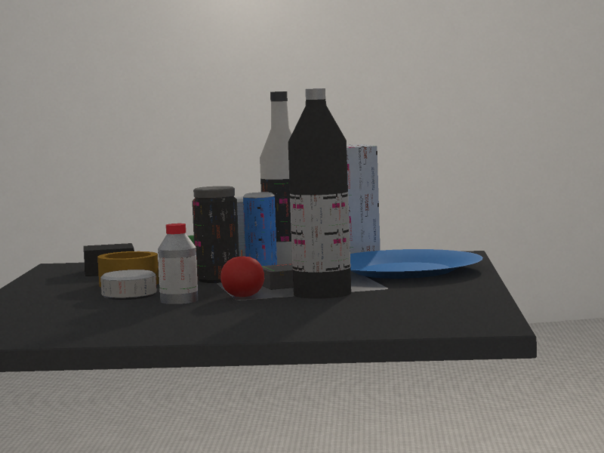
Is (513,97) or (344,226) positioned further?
(513,97)

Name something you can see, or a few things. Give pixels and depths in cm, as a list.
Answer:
- jar [214,230]: 231.5 cm
- can [260,227]: 239.6 cm

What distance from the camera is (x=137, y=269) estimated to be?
230.8 cm

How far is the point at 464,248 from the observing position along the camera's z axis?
20.512ft

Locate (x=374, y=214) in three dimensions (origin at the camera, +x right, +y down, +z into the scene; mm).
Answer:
(127, -22, 2506)

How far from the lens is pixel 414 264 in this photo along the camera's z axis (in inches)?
95.60

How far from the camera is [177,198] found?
596.0cm

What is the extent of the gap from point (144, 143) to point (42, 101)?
1.458 feet

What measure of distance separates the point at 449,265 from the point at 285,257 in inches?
11.79

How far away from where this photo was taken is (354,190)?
2.489 meters

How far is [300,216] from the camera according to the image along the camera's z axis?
7.016 feet

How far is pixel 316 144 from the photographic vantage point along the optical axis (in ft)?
6.939

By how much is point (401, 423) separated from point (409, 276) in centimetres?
247.3

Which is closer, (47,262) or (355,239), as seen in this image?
(355,239)

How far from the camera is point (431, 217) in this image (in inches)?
244.30

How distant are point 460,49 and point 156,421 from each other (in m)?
2.257

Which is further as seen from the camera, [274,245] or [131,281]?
[274,245]

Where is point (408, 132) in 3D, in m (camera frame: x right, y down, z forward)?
(0.457, -0.402, 6.144)
